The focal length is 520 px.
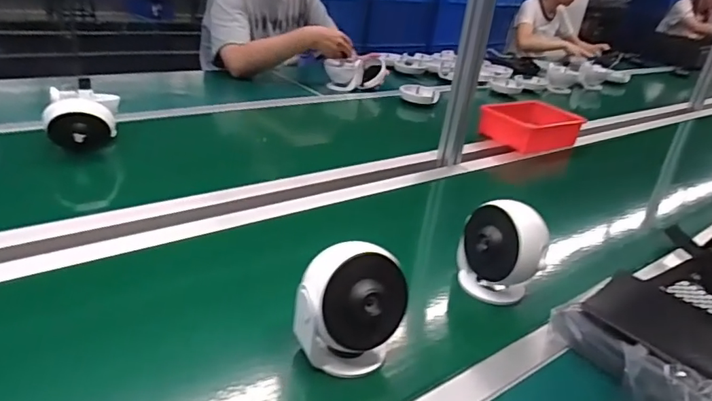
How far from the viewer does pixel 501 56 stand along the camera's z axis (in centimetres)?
236.0

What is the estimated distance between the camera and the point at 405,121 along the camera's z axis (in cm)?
159.2

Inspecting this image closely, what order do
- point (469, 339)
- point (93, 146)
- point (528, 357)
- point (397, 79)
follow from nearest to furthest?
point (528, 357), point (469, 339), point (93, 146), point (397, 79)

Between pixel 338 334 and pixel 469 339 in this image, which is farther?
pixel 469 339

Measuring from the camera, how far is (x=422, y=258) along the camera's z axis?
1267mm

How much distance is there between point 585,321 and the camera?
2.005 feet

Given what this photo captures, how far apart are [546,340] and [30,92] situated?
1.501 m

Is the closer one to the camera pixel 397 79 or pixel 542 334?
pixel 542 334

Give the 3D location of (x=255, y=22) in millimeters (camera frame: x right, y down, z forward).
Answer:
(-334, -590, 1714)

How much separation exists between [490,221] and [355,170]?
1.565 feet

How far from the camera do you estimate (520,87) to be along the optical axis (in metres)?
1.838

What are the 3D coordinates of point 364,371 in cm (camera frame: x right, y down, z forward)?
(0.9, 19.0, 57.5)

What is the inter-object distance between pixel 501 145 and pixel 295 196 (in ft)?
1.950

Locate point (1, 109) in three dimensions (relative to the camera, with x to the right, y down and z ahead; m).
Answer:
(-0.960, -0.247, 1.403)

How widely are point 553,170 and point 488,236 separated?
2.588 feet

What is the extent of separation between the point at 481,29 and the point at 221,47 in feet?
2.879

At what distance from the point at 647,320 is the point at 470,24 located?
2.031 ft

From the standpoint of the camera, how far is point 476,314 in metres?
0.801

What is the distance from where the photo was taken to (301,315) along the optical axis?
0.548 meters

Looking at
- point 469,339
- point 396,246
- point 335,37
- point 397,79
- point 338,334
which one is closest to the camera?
point 338,334

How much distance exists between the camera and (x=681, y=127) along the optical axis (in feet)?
6.769

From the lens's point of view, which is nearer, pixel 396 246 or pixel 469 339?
pixel 469 339

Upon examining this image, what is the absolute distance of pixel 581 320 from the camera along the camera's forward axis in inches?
24.19
